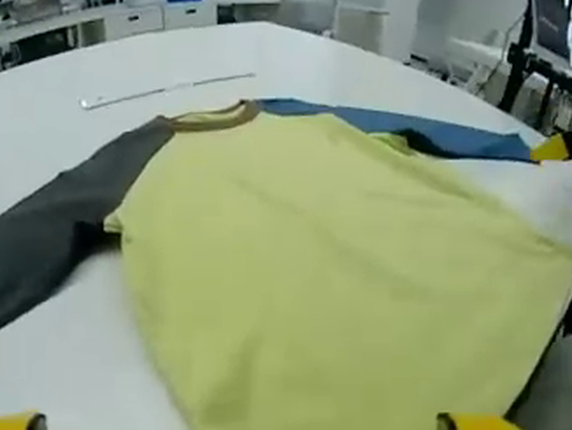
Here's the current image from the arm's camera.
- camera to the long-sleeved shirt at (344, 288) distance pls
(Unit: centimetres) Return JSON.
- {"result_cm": 23.9}
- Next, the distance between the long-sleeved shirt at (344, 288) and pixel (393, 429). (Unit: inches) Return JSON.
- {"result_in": 3.9}
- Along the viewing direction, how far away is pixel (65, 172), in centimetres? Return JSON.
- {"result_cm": 32.7}
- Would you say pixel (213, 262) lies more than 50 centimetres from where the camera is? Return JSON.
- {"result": false}
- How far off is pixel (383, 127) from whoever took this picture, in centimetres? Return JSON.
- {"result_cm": 47.4}
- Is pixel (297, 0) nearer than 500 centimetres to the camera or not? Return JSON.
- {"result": true}
